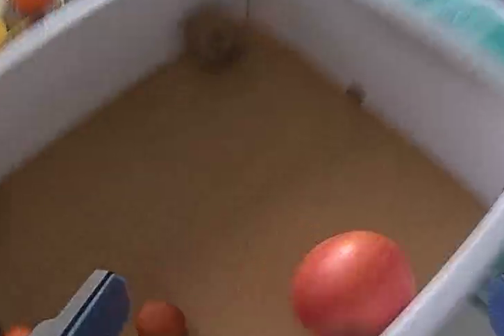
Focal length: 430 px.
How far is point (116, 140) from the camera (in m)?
0.319
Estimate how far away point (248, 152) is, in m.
0.313
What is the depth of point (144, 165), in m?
0.306
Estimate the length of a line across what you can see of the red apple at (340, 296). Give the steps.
Physical span ≈ 6.6 cm
Edge pixels: (307, 330), (395, 242)
Span in the image = √((395 - 307)² + (330 - 242)²) = 124 px
